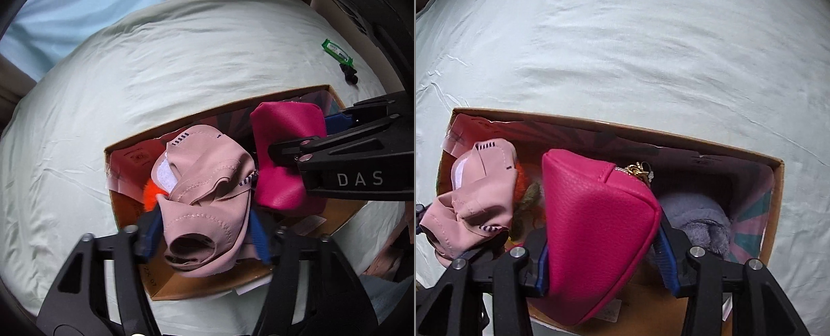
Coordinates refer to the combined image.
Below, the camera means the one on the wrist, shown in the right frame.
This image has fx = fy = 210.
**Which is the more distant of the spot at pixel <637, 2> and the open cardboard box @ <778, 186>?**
The spot at pixel <637, 2>.

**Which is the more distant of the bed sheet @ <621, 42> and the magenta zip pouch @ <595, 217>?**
The bed sheet.

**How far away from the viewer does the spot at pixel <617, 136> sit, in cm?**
Roughly 14.5 cm.

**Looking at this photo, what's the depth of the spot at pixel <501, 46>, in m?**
Roughly 0.276 m.

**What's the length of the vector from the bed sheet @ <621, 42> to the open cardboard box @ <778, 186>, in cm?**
Roughly 25.0 cm.

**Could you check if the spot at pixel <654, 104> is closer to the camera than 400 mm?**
Yes.

